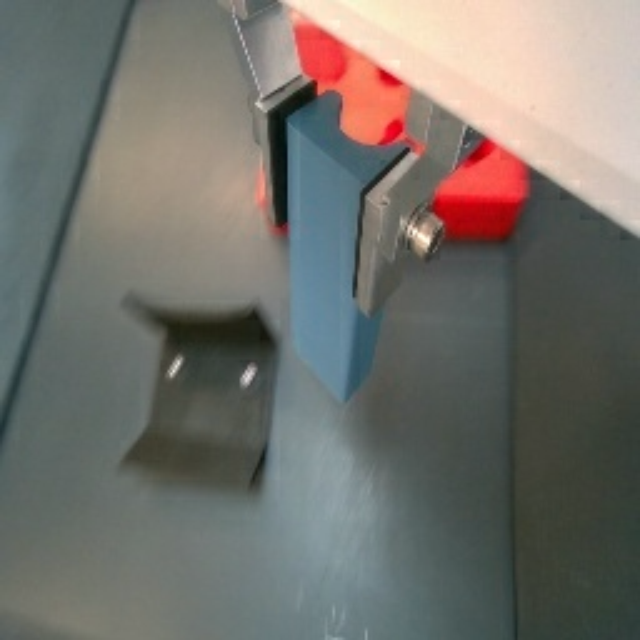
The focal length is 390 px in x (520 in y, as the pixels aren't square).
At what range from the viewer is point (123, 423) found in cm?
38.3

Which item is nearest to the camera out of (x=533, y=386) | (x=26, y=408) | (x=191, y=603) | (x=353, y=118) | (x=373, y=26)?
(x=373, y=26)

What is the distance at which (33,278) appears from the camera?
436mm

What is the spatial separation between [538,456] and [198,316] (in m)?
0.28

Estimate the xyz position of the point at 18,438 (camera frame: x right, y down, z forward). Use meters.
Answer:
(-0.304, 0.092, 0.400)

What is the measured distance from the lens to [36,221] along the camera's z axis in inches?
17.53

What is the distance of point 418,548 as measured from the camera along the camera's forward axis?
0.31m

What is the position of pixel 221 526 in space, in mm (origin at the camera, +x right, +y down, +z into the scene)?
(-80, 136, 341)

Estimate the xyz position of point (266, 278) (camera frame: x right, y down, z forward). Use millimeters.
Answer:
(-47, -31, 397)

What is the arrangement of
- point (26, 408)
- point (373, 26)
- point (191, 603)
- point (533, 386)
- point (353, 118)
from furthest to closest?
point (26, 408), point (353, 118), point (191, 603), point (533, 386), point (373, 26)

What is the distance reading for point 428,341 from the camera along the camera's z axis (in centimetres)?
35.0

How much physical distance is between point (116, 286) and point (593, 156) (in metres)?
0.45

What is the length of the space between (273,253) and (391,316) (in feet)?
0.42

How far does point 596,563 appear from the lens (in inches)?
9.60

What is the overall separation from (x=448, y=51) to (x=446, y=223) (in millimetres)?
305

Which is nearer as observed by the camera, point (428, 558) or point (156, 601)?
point (428, 558)

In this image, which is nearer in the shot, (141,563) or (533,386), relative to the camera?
(533,386)

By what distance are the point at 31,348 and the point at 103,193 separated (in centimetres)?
15.6

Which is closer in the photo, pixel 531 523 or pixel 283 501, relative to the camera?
pixel 531 523

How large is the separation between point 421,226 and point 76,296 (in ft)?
1.44

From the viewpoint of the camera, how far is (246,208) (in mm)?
424

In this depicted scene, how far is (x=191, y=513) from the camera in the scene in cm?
34.8

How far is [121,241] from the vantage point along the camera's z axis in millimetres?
443
